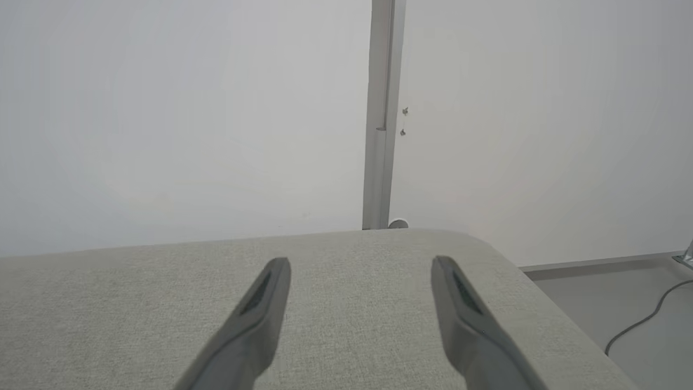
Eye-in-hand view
From where this photo was taken, how far away is the spot at <688, 186>, in cm? Reply in plain English.
Answer: The z-distance from the camera to the spot at <688, 186> is 84.3 cm.
In this image, which is closer: the spot at <644, 74> or the spot at <620, 240>? Reply in plain English.
Answer: From the camera's viewpoint, the closer of the spot at <644, 74> and the spot at <620, 240> is the spot at <644, 74>.
Can you measure the spot at <295, 389> to the spot at <105, 153>, in cm? Reply in plain English.
Answer: The Euclidean distance from the spot at <295, 389> to the spot at <105, 153> measures 47.0 cm.
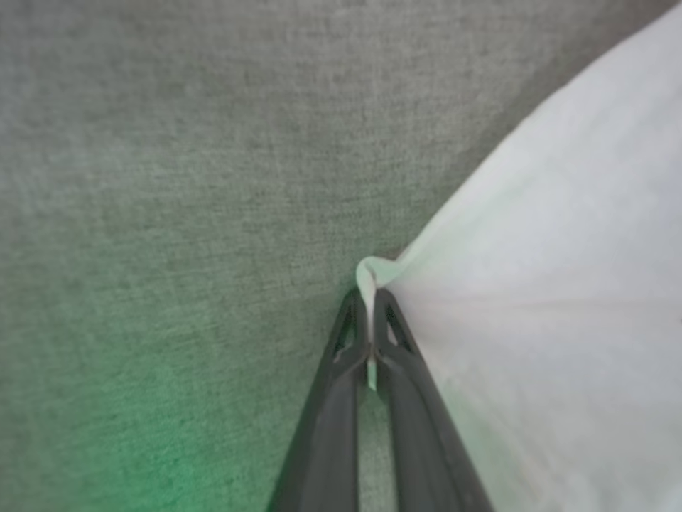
From where this photo was taken, how far away is the spot at <271, 72>, in cm? Reply in plain English.
Answer: The z-distance from the camera to the spot at <271, 72> is 7.9 cm.
Can you measure the spot at <36, 159> to the spot at <204, 98>, in cm? Reply in plain English.
Answer: The Euclidean distance from the spot at <36, 159> to the spot at <204, 98> measures 3.6 cm.
